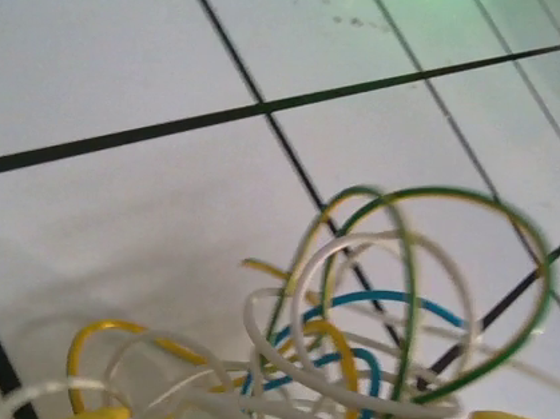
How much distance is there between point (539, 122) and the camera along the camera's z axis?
0.29m

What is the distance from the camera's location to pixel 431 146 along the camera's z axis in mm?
218

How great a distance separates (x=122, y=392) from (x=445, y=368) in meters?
0.10

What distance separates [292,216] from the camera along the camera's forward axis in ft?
0.52

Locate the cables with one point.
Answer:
(360, 363)

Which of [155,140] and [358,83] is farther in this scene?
[358,83]

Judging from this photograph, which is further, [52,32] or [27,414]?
[52,32]

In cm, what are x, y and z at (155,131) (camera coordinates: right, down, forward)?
(-3.4, -2.1, 14.6)

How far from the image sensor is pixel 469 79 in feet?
0.87

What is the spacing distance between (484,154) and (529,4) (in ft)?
0.60

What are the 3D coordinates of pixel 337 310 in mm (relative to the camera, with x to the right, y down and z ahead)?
(17, 30, 153)

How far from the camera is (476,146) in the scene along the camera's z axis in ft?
0.78

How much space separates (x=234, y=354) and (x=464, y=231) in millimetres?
116

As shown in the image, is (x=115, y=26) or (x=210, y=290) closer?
(x=210, y=290)

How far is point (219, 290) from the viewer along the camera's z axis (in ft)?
0.44

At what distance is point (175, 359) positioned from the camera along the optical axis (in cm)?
12.1

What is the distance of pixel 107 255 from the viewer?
0.12 meters

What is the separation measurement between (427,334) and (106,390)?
0.338 feet
